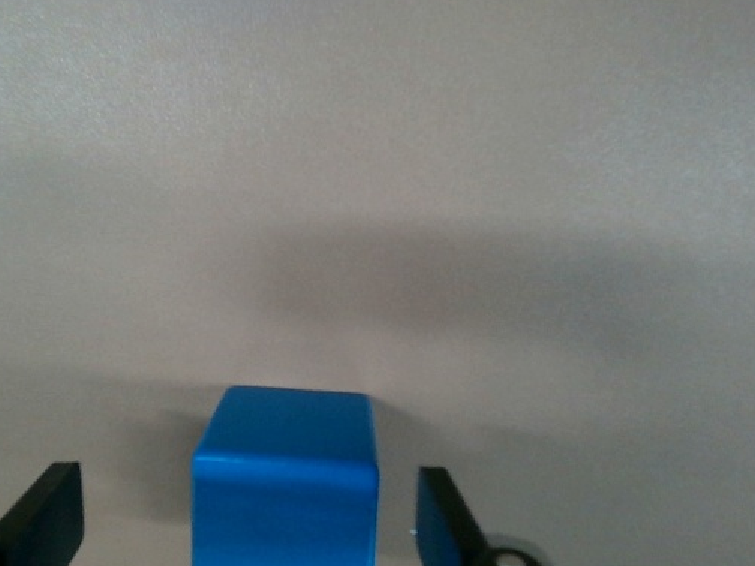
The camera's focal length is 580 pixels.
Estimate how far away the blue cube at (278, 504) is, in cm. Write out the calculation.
Physical size ≈ 4.8 cm
Endpoints: (193, 499), (377, 510)
Size in the image = √((377 - 193)² + (510 - 499)²) = 184 px
Depth = focal length · physical size / size in the image = 580 · 4.8 / 184 = 15.1 cm
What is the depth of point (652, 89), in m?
0.17
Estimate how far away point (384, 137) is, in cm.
17.6
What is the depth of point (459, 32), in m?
0.17
